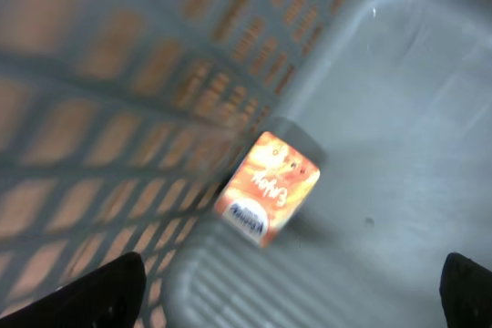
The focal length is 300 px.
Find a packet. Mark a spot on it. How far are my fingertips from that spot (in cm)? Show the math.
Where the fingertips would meet: at (286, 269), depth ≈ 9.5 cm
Packet: at (267, 189), depth ≈ 22.8 cm
Ahead = object depth - fingertip depth = 22.8 - 9.5 = 13.3 cm
Right of the fingertips ≈ -1.6 cm
Down from the fingertips ≈ -1.5 cm
Total distance = sqrt(ahead^2 + right^2 + down^2) = sqrt(13.3^2 + (-1.6)^2 + (-1.5)^2) = 13.5 cm
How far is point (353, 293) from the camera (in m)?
0.242
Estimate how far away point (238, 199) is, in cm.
23.2
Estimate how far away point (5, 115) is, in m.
0.089
